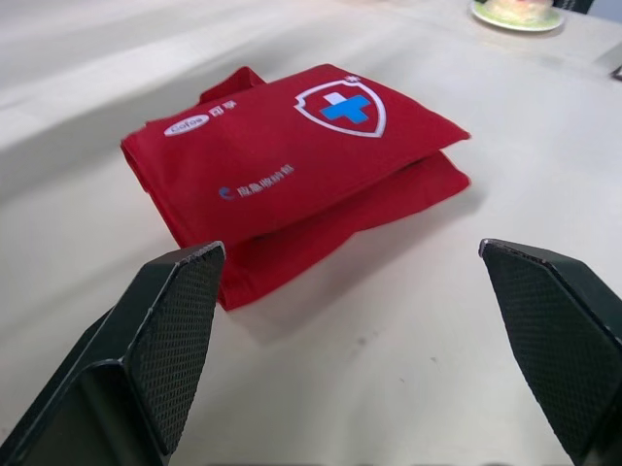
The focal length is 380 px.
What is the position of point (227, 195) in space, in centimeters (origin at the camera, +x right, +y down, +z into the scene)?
(-4.4, -1.8, 19.6)

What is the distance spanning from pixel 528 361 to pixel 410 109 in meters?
0.20

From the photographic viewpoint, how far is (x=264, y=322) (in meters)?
0.20

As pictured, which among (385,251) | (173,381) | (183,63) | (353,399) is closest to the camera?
(173,381)

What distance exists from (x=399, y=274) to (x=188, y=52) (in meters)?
0.35

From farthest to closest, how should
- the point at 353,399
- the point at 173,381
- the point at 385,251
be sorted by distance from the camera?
the point at 385,251 → the point at 353,399 → the point at 173,381

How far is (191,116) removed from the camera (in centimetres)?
24.6

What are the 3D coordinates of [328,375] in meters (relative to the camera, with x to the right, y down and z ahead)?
(0.008, 0.070, 0.183)

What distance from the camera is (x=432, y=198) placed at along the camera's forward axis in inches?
9.49

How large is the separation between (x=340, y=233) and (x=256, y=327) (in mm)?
68

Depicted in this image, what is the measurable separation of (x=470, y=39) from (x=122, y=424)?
20.90 inches

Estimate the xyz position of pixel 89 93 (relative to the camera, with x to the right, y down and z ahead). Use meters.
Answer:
(-0.214, -0.132, 0.363)

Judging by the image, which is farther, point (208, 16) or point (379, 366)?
point (208, 16)

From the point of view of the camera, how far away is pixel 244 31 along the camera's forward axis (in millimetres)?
457

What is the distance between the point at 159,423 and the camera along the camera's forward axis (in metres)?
0.06

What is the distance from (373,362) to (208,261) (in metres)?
0.13

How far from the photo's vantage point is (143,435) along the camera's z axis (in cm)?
6.2

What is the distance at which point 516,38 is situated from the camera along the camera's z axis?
468mm

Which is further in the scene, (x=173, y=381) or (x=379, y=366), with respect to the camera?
(x=379, y=366)

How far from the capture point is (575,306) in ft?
0.21

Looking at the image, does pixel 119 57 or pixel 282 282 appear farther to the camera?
pixel 119 57

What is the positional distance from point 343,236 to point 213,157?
86mm

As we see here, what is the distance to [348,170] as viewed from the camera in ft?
0.69
